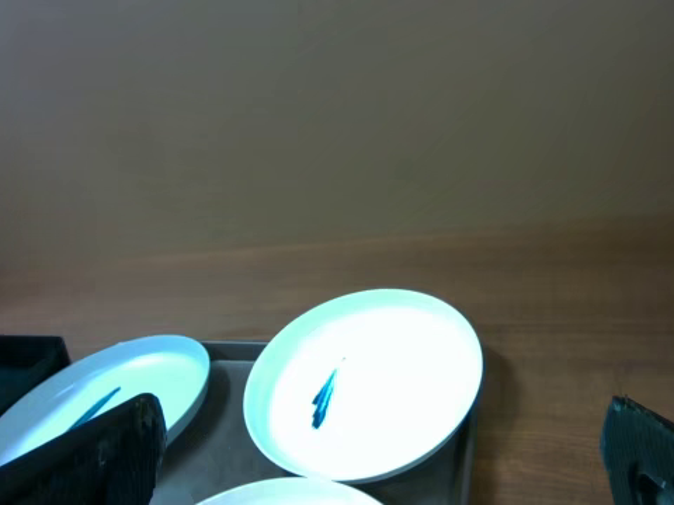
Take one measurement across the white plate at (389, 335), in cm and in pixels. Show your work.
Real size ≈ 17.7 cm
Edge pixels: (247, 426), (479, 348)
Size in pixels = sqrt((479 - 247)^2 + (426 - 348)^2) = 245 px
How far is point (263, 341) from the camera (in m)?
0.465
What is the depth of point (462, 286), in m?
0.490
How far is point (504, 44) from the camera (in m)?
0.508
